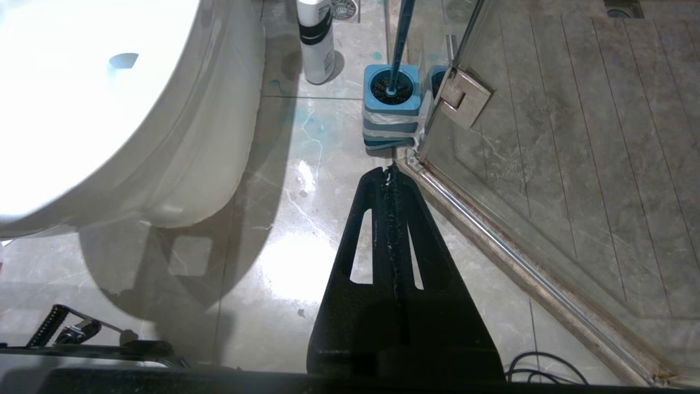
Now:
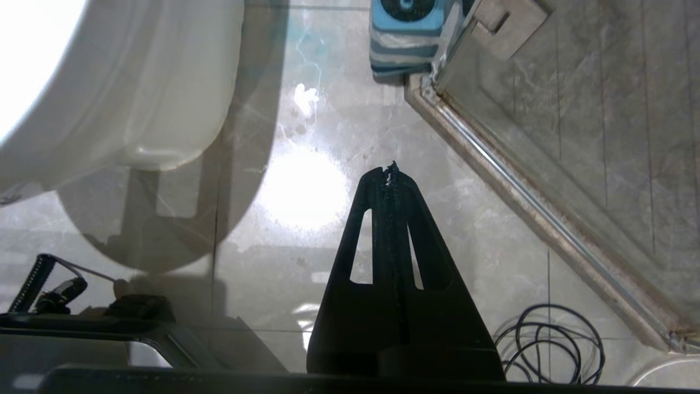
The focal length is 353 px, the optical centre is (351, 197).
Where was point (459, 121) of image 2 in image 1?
[440, 184]
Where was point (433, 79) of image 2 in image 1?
[415, 150]
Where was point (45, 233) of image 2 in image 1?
[63, 286]
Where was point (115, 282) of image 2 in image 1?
[122, 333]
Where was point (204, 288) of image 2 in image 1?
[208, 338]
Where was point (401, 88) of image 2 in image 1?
[390, 159]
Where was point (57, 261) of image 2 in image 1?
[70, 312]
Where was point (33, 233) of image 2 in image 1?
[52, 285]
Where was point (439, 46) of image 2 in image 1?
[419, 123]
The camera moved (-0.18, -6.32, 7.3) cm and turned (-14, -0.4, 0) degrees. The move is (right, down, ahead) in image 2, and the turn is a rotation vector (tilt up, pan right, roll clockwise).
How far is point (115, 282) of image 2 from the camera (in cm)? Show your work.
Same point in image 1: (122, 333)
Lens distortion: small
With the camera's turn undone = (122, 333) rotated by (14, 0.4, 0) degrees = (139, 240)
Disparity in y = 240 − 282 = -42 px
Pixels from centre = 240 − 197 = 43 px
Depth = (focal length × move down − pixels from centre × move ahead) / disparity = (353 × (-6.32) − 43 × 7.3) / (-42) = (-2230.96 − 313.9) / (-42) = -2544.86 / (-42) = 60.6 cm
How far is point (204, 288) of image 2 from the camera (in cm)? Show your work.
Same point in image 1: (208, 338)
Lens distortion: small
With the camera's turn undone = (208, 338) rotated by (14, 0.4, 0) degrees = (220, 245)
Disparity in y = 245 − 288 = -43 px
Pixels from centre = 245 − 197 = 48 px
Depth = (focal length × move down − pixels from centre × move ahead) / disparity = (353 × (-6.32) − 48 × 7.3) / (-43) = (-2230.96 − 350.4) / (-43) = -2581.36 / (-43) = 60.0 cm
